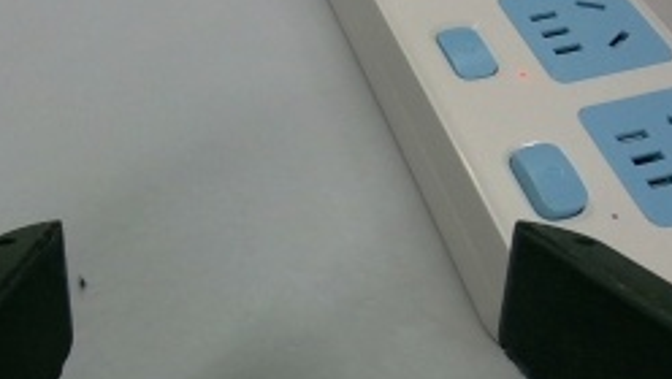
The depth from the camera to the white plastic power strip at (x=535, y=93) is 158 millimeters.
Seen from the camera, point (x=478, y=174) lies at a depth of 142 millimeters.
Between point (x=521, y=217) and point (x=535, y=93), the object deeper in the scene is point (x=535, y=93).
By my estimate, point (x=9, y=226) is 151 millimeters from the camera.
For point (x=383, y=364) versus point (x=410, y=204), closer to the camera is point (x=383, y=364).
